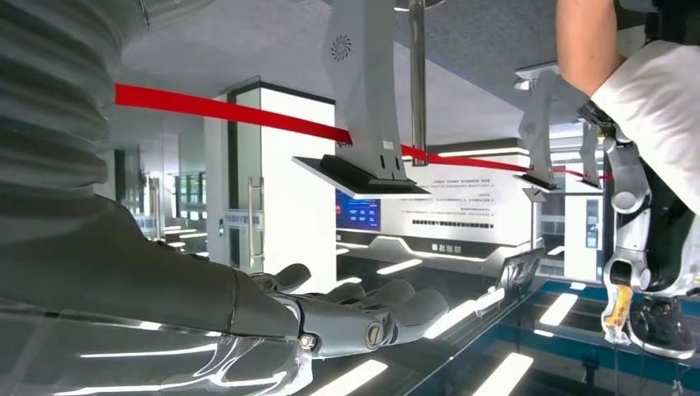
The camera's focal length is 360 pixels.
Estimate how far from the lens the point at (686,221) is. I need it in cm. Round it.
139 cm.

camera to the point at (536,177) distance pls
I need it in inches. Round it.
117 in.

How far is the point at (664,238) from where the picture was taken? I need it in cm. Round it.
141 cm.

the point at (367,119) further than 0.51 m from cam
Yes.

